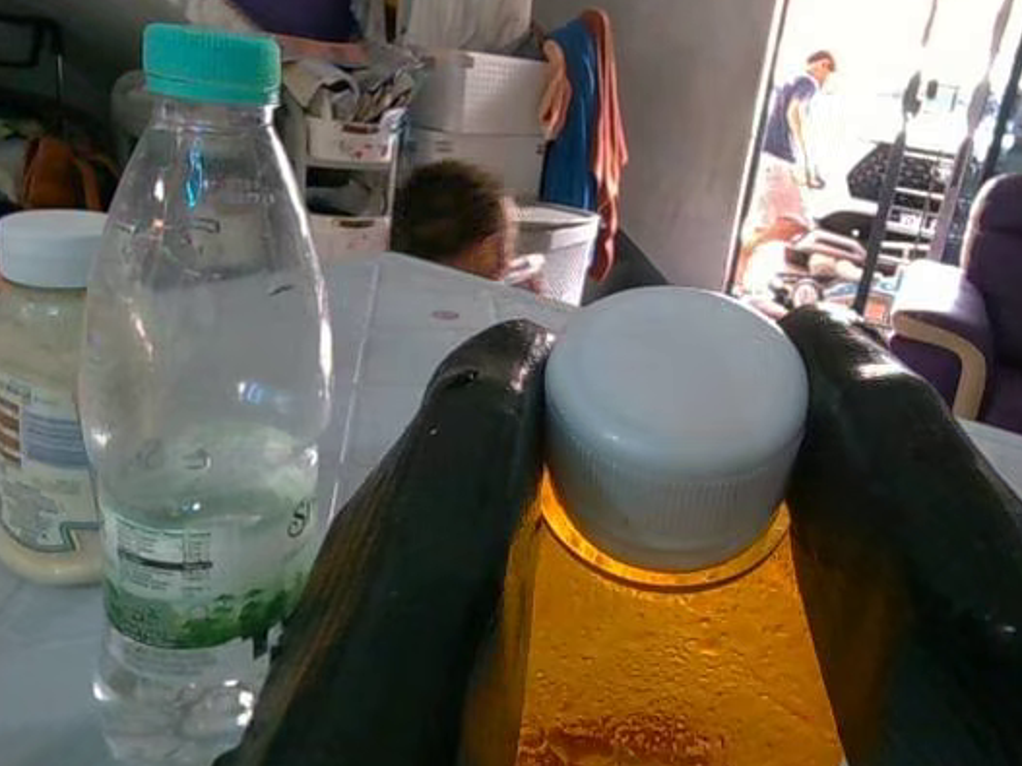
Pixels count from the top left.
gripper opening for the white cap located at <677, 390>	0.025 m.
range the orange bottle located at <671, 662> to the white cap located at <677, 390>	0.038 m.
